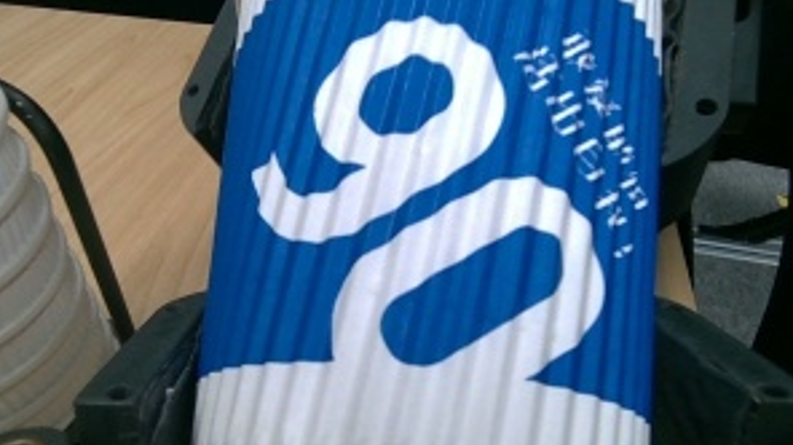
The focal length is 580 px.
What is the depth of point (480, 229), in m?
0.061
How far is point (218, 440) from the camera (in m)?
0.066
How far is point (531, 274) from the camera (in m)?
0.060
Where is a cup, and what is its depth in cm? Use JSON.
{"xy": [432, 242], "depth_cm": 6.1}
